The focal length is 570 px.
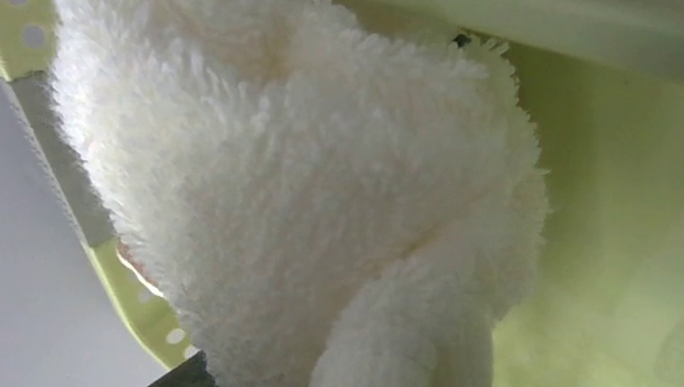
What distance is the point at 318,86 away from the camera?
7.7 cm

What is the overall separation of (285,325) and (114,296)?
0.693ft

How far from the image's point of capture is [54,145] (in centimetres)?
22.0

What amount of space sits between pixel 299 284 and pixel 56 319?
9.69 inches

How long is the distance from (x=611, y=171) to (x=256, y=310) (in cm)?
11.1

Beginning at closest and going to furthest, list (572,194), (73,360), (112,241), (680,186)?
1. (680,186)
2. (572,194)
3. (112,241)
4. (73,360)

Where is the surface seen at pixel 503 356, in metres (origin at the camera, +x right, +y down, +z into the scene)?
(0.064, 0.064, 0.217)

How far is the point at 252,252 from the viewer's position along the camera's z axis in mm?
76

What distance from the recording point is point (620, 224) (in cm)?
15.4

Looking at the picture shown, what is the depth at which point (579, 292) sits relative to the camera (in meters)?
0.176

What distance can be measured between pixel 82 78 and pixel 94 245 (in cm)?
18.4

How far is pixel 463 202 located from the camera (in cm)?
8.2

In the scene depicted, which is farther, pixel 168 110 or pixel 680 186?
pixel 680 186

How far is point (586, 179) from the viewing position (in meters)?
0.154

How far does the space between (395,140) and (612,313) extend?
0.129 meters

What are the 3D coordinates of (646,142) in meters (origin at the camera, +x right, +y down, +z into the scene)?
(0.075, -0.012, 0.137)

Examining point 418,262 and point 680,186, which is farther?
point 680,186

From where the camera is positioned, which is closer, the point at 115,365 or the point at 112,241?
the point at 112,241

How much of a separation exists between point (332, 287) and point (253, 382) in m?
0.018

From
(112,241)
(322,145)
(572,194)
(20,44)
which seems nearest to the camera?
(322,145)

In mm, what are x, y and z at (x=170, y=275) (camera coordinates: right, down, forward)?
(-24, 12, 79)

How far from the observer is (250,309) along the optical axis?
0.077m

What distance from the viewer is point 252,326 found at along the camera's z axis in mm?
77
